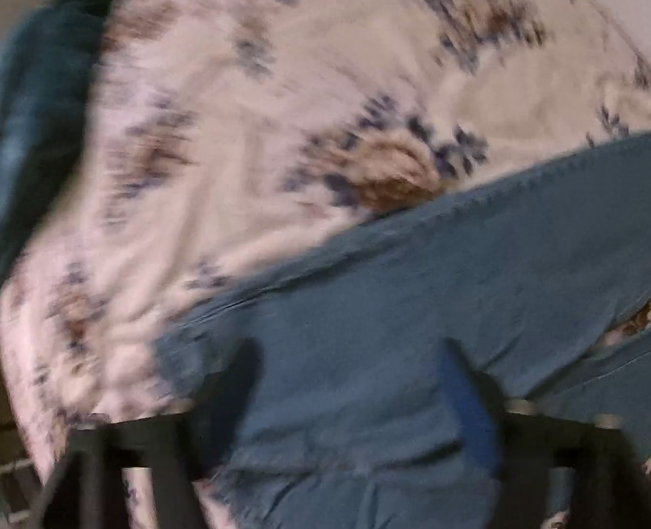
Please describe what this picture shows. A pair of blue pants lies on a pale pink floral bedspread, with the two dark fingers of a gripper in the foreground and a dark teal fabric item at the upper left.
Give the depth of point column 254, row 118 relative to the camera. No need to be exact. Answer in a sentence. The camera is 16 inches from point column 254, row 118.
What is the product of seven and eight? The product of seven and eight is fifty-six.
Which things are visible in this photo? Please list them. Blue pants, floral fabric, dark teal fabric, gripper fingers
